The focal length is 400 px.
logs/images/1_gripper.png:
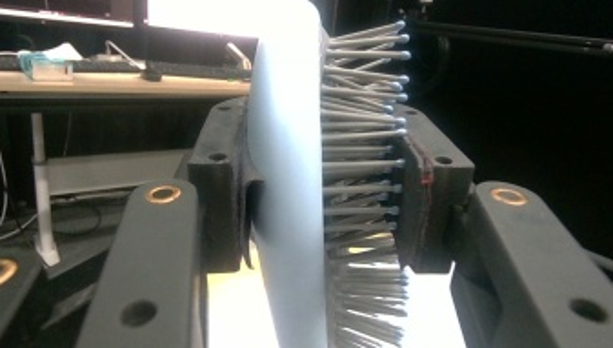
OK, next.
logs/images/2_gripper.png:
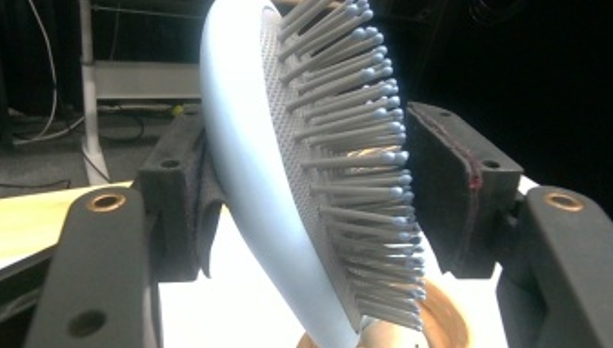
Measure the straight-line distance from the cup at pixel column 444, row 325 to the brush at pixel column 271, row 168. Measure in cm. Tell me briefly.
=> Approximately 16.7 cm.
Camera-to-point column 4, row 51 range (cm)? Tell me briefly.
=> Somewhere near 127.8 cm.
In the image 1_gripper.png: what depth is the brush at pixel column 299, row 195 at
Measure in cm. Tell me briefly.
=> About 8.6 cm from the camera.
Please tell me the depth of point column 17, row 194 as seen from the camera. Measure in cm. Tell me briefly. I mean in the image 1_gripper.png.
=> Its depth is about 145.4 cm.
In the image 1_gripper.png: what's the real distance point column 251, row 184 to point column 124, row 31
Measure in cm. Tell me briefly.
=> roughly 160.9 cm
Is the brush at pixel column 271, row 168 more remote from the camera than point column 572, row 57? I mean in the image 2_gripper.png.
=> no
